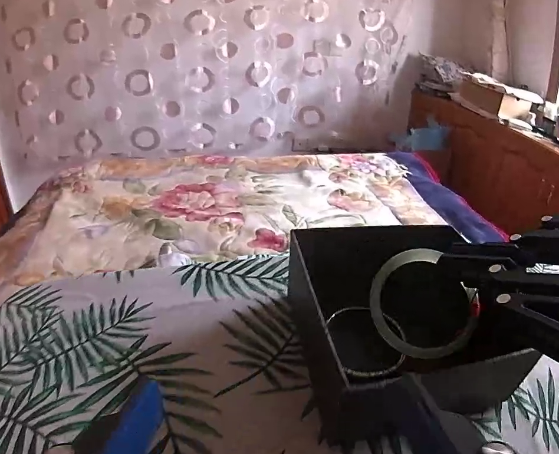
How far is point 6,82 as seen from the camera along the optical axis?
146.7 centimetres

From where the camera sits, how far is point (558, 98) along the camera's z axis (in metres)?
1.407

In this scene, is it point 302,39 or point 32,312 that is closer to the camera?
point 32,312

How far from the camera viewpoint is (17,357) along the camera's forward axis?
0.198 meters

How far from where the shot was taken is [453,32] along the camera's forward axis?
1.878 metres

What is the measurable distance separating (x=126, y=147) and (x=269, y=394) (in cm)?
195.6

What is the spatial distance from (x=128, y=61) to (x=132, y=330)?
1.842 meters

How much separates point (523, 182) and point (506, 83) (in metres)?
0.781

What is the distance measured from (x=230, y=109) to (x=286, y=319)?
1.850m

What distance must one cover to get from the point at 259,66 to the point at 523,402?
76.88 inches

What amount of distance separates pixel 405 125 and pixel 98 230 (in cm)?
191.5

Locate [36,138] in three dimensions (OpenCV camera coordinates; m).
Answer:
(-1.350, -0.557, 1.675)

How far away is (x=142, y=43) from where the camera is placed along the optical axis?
1623 mm

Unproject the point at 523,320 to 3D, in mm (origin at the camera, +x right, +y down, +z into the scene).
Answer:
(108, 37, 129)

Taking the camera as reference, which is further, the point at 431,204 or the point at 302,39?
the point at 302,39

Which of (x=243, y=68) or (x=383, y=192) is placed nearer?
(x=383, y=192)

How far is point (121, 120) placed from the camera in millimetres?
1792

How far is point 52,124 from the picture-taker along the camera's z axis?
1.678 meters

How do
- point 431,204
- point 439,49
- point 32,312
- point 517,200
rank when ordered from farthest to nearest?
point 439,49, point 517,200, point 431,204, point 32,312

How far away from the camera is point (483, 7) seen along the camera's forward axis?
1.621 m

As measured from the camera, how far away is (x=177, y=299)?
0.260 meters

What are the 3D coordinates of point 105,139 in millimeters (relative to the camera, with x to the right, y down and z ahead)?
(-953, -515, 1812)

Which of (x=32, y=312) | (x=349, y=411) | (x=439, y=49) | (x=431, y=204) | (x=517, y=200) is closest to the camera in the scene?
(x=349, y=411)
